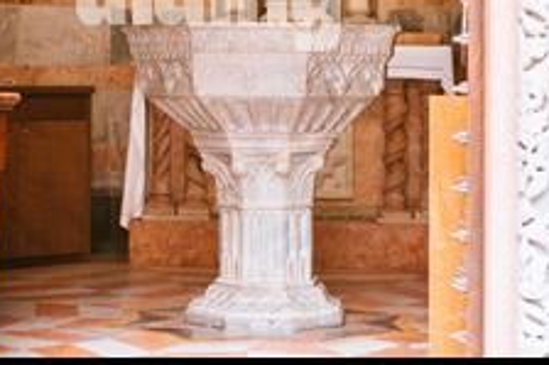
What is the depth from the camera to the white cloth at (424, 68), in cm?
812.5
